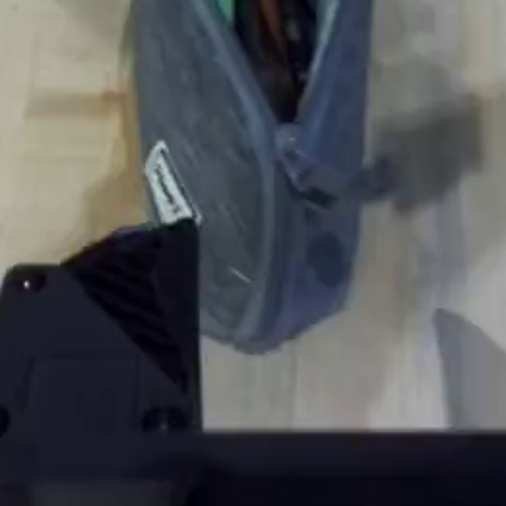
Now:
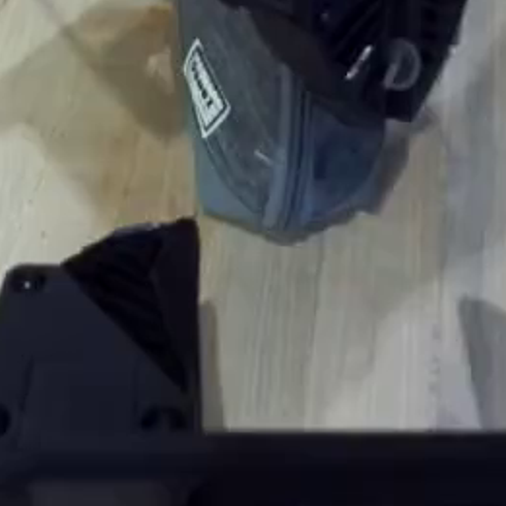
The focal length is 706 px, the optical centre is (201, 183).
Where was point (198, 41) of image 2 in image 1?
[162, 142]
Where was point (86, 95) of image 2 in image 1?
[35, 190]
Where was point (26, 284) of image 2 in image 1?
on the gripper
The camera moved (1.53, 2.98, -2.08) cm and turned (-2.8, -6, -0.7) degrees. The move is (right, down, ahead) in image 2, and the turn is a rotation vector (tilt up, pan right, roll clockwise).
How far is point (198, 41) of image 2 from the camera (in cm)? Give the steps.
Match in image 1: (162, 142)
Lens distortion: small
Corrected for the turn = (162, 142) rotated by (2.8, 6, 0.7) degrees = (237, 107)
Parallax in y = 107 - 41 = 66 px
Pixels from centre = 107 - 183 = -76 px
Depth = (focal length · move down - pixels from centre · move ahead) / parallax = (706 · 2.98 - (-76) · (-2.08)) / 66 = (2103.88 - 158.08) / 66 = 1945.8 / 66 = 29.5 cm
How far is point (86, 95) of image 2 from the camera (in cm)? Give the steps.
Match in image 1: (35, 190)
Lens distortion: small
Corrected for the turn = (35, 190) rotated by (2.8, 6, 0.7) degrees = (111, 154)
Parallax in y = 154 - 95 = 59 px
Pixels from centre = 154 - 183 = -29 px
Depth = (focal length · move down - pixels from centre · move ahead) / parallax = (706 · 2.98 - (-29) · (-2.08)) / 59 = (2103.88 - 60.32) / 59 = 2043.56 / 59 = 34.6 cm
